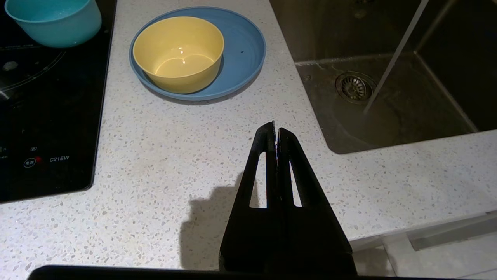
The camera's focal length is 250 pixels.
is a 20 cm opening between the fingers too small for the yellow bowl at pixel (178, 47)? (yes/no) No.
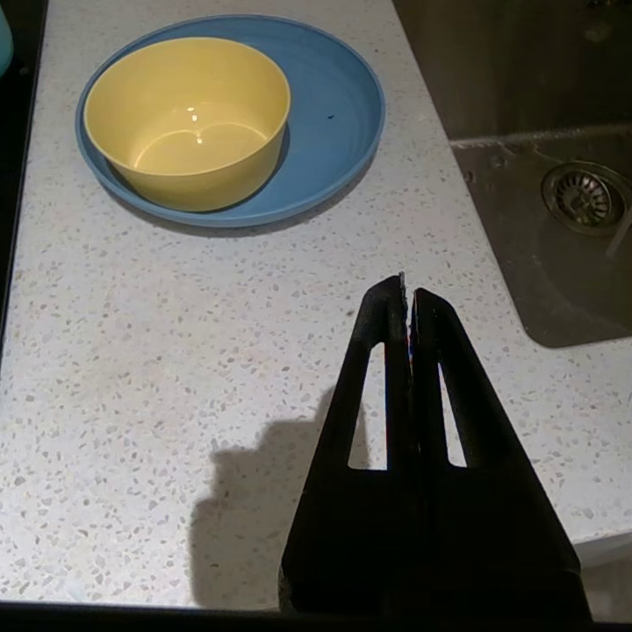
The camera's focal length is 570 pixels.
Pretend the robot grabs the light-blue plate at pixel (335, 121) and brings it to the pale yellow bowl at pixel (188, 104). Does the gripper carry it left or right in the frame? Left.
